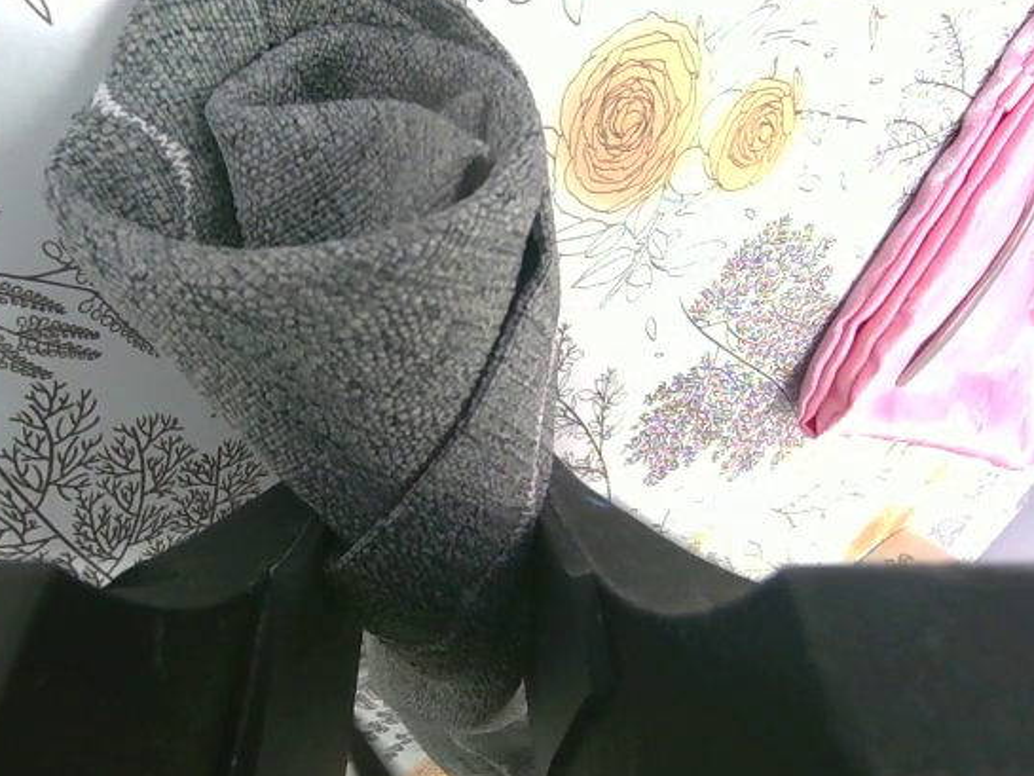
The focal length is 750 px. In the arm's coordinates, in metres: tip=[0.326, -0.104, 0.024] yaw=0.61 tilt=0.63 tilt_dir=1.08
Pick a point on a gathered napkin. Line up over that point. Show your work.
Gathered napkin: at (983, 389)
Spot straight below the gripper: (412, 412)
Gap right in the picture ≈ 0.313 m
Gap up in the picture ≈ -0.119 m (measured in the arm's xy plane; from this camera angle, the point appears above the landing spot)
Picture right, in the arm's axes = (cos(yaw), sin(yaw)) = (cos(0.61), sin(0.61)) = (0.820, 0.573)
Picture up, in the arm's axes = (-sin(yaw), cos(yaw)) = (-0.573, 0.820)
Move = gap right × picture right + gap up × picture up = 0.313 × (0.820, 0.573) + (-0.119) × (-0.573, 0.820) = (0.325, 0.082) m
Goal = tip + move = (0.326, -0.104) + (0.325, 0.082) = (0.651, -0.022) m
Distance to move = √(0.325² + 0.082²) = 0.335 m
Lined up before moving (within 0.02 m)? 0.335 ≥ 0.02, so no
